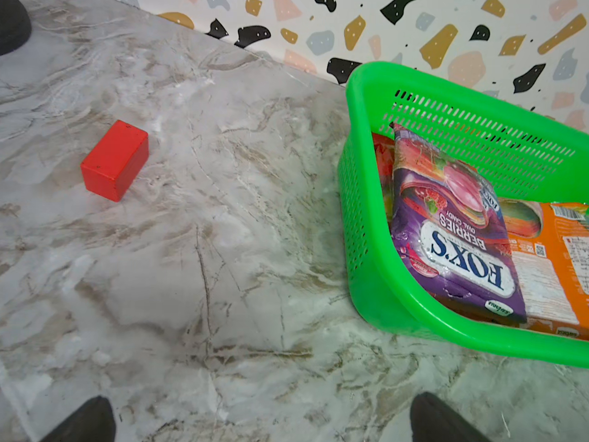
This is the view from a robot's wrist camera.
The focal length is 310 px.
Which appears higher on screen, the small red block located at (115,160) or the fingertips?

The small red block located at (115,160).

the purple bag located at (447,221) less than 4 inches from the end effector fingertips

No.

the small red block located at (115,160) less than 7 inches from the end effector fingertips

No.

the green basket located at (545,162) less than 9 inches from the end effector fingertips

No.

